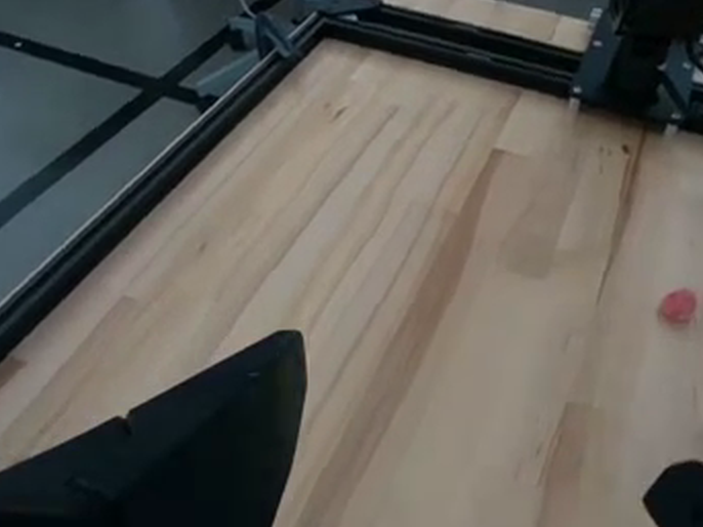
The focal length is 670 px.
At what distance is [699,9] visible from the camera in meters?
0.560

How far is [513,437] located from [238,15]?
244.7 centimetres

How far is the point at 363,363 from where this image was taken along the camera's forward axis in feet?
1.633

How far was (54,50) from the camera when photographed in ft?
8.036

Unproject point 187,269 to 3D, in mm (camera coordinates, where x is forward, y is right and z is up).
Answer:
(565, -129, -4)

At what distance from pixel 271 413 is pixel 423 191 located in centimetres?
54.2

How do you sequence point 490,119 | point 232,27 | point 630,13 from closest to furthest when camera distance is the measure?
1. point 630,13
2. point 490,119
3. point 232,27

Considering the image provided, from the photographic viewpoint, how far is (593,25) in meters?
0.816

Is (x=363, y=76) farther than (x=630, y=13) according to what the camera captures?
Yes

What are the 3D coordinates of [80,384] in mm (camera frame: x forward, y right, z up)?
(496, -184, -83)

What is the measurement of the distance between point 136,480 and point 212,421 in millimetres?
14

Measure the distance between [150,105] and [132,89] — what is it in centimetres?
11.9

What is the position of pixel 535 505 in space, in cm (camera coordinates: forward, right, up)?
(41.8, 12.0, -15.7)

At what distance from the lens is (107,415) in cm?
47.9

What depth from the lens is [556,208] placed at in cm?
60.4

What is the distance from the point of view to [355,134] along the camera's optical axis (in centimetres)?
68.4

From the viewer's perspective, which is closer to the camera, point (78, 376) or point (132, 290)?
point (78, 376)

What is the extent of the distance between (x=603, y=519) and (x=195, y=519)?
1.317 ft

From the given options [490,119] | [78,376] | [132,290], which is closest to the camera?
[78,376]

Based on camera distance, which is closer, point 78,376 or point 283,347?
point 283,347

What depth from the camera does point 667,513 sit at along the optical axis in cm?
22.4

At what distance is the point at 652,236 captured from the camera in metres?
0.576

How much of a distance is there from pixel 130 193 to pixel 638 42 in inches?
20.05
